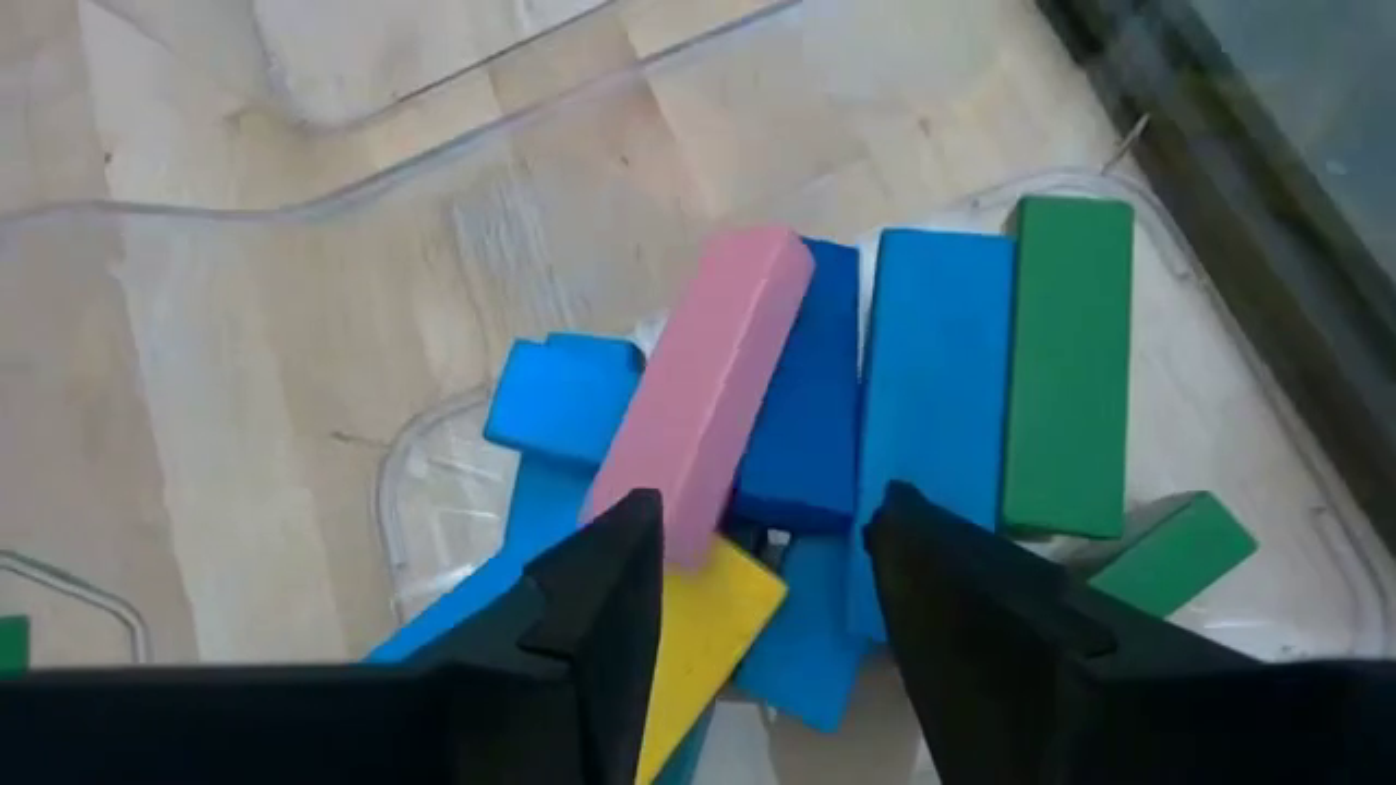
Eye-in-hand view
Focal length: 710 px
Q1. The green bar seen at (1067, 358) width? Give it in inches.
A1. Approx. 1.0 in.

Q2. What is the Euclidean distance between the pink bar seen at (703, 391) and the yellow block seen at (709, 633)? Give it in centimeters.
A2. Approx. 5.2 cm.

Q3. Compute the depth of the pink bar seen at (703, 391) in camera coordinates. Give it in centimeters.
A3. Approx. 14.5 cm.

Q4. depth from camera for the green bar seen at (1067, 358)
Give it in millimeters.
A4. Approx. 154 mm.

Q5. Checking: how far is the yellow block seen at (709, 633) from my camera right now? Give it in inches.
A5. Approx. 5.9 in.

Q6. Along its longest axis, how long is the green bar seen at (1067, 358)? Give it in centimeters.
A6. Approx. 7.7 cm.

